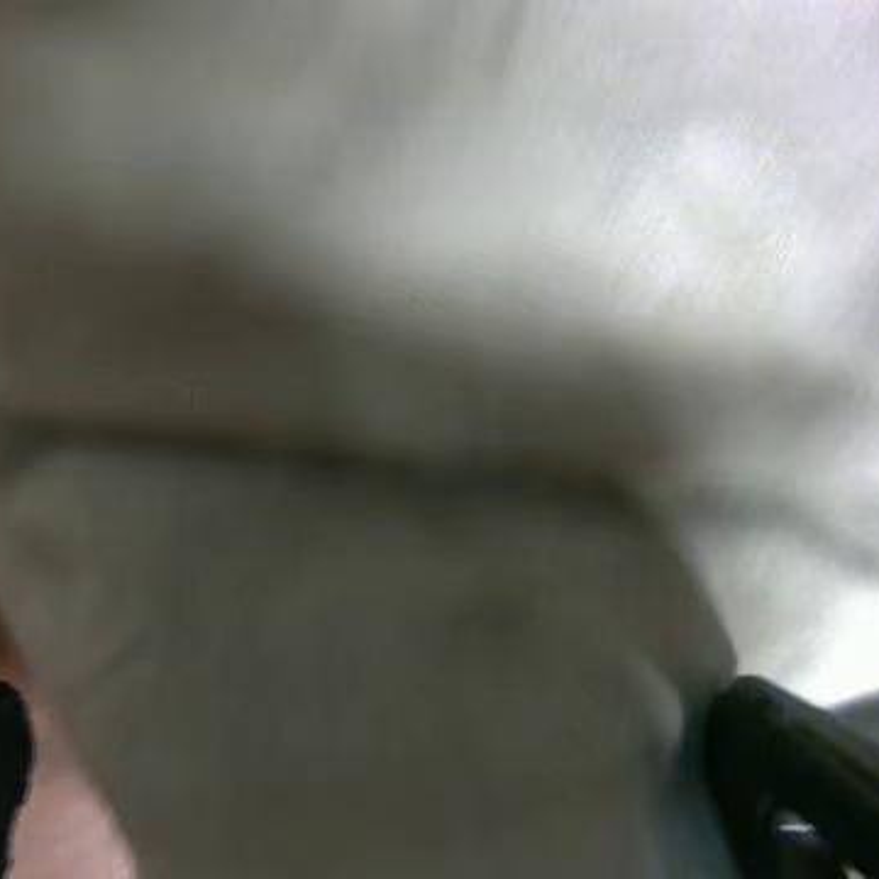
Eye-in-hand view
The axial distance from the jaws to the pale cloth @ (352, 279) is 5 cm.
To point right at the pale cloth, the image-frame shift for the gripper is up.
